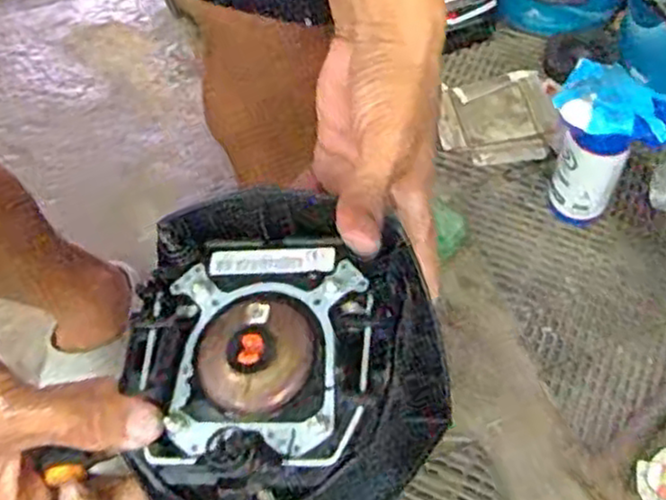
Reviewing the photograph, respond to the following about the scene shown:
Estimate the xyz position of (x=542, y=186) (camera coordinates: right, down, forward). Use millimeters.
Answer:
(305, -92, 1006)

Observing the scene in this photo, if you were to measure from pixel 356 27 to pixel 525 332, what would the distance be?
61.3 centimetres

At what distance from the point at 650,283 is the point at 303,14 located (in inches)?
25.42

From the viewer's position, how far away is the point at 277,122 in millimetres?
620

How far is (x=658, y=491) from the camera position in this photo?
749 millimetres

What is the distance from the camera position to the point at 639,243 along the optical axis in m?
0.954

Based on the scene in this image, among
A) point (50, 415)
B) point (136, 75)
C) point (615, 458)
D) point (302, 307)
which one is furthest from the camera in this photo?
point (136, 75)

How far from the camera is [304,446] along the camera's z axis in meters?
0.330

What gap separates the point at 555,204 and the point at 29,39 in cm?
92.2

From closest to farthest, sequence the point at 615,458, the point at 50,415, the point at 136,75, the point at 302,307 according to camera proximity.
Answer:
1. the point at 50,415
2. the point at 302,307
3. the point at 615,458
4. the point at 136,75

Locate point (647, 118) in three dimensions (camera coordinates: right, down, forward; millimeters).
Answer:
(365, -152, 785)

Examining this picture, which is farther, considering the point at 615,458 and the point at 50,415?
the point at 615,458

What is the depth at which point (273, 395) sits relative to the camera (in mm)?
344

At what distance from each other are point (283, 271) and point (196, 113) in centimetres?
85.5

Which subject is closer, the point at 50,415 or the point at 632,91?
the point at 50,415

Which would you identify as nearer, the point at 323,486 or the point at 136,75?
the point at 323,486

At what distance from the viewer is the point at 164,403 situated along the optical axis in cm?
35.5

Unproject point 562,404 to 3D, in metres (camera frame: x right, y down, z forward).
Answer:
(0.278, 0.185, 0.835)

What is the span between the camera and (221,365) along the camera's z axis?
1.148 feet

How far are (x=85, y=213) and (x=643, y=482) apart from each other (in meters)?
0.847

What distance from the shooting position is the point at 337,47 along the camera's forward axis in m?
0.380

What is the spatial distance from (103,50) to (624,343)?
942 millimetres

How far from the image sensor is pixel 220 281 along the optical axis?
0.382m
